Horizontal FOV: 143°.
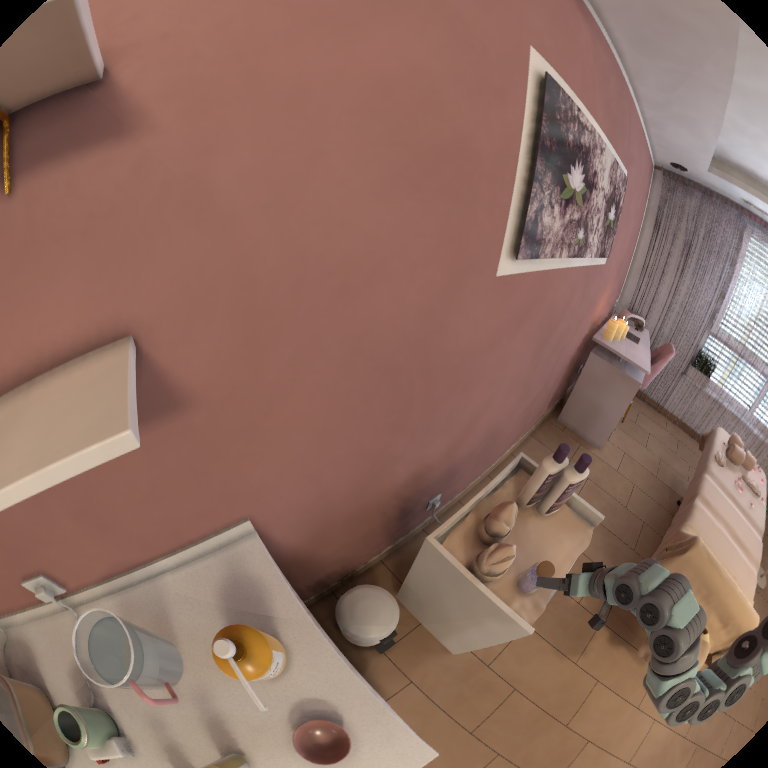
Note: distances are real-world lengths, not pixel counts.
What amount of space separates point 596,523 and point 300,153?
1.235m

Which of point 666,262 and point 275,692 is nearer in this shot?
point 275,692

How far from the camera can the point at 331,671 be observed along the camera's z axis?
1.253 ft

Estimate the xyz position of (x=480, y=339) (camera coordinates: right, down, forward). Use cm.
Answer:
(27.0, -12.5, 82.8)

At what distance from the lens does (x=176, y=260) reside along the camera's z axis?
0.894ft

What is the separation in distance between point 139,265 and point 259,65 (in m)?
0.264

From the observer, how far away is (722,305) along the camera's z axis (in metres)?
1.659

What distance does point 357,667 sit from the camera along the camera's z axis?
942 mm

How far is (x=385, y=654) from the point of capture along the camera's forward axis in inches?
39.48

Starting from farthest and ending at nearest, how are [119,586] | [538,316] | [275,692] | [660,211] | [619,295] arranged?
[619,295] > [660,211] > [538,316] > [119,586] > [275,692]

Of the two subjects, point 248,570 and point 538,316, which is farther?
point 538,316

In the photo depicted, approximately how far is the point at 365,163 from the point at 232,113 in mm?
196

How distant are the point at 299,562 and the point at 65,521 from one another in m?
0.726

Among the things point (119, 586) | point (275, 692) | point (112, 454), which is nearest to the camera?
point (112, 454)

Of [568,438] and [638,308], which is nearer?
[568,438]

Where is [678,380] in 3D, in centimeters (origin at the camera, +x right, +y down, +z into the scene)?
(323.1, -3.8, 228.1)

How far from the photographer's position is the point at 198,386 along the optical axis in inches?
14.67

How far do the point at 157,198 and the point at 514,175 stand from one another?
0.691 m

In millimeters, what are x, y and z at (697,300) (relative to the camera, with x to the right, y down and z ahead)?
(3072, -818, 1810)

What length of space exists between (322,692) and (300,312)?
0.660 meters

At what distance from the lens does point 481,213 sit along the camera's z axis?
1.816ft

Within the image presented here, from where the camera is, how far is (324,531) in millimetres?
841

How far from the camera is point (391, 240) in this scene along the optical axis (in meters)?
0.457
